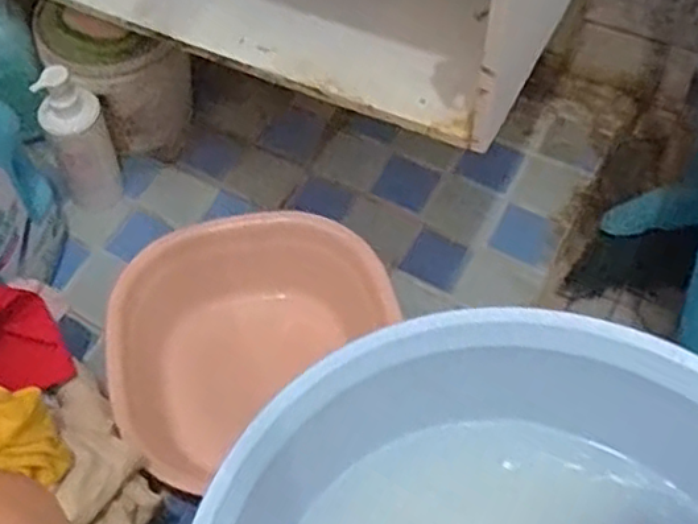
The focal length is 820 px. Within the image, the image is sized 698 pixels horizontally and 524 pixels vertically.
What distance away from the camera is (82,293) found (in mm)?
927

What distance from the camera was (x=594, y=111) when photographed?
1.071 meters

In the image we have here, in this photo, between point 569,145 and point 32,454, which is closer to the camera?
point 32,454

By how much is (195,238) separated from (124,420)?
206 millimetres

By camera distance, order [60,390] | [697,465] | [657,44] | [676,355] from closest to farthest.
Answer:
[676,355]
[697,465]
[60,390]
[657,44]

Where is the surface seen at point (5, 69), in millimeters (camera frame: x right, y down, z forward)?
(-400, -224, 894)

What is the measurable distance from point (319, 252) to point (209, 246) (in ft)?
0.398

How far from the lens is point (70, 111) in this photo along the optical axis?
33.60 inches

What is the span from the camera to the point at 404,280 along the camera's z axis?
94.1cm

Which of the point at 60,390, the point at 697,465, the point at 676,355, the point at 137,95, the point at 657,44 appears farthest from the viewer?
the point at 657,44

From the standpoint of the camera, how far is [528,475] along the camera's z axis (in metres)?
0.596

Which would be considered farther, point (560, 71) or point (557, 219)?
point (560, 71)

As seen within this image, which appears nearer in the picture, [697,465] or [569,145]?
[697,465]

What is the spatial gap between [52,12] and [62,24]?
1.9cm

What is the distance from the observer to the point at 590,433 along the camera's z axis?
0.613 metres

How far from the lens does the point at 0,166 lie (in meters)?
0.761

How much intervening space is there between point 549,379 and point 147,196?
22.28 inches

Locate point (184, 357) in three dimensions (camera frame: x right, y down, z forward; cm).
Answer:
(-17.6, 10.0, 86.3)

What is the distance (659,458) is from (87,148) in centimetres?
62.3

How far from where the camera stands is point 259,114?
1.050m

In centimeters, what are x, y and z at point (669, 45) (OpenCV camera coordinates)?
(37.6, -25.9, 100.8)

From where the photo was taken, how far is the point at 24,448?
0.596 metres

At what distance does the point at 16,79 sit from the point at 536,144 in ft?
2.088
